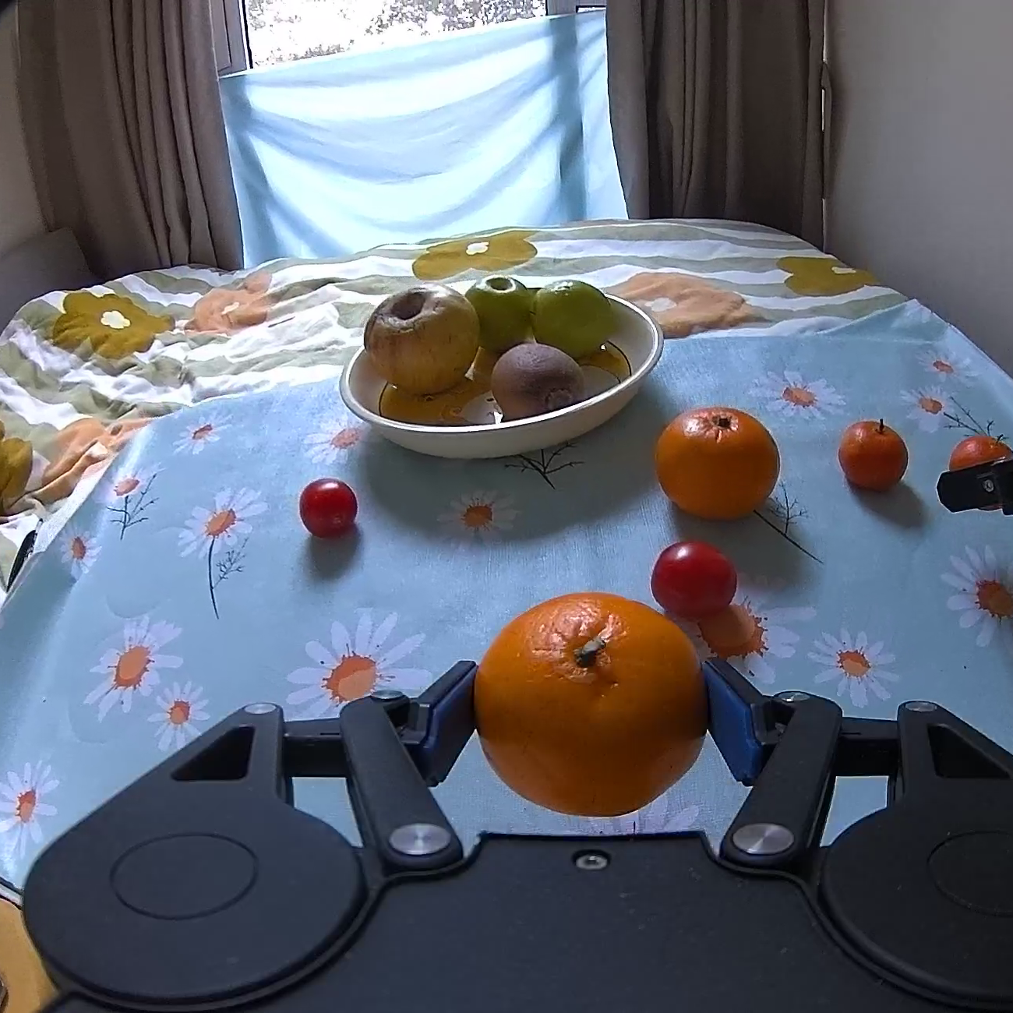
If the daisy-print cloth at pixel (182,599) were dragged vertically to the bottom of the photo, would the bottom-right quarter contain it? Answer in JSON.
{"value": "no"}
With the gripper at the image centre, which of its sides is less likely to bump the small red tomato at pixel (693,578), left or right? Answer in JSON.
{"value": "left"}
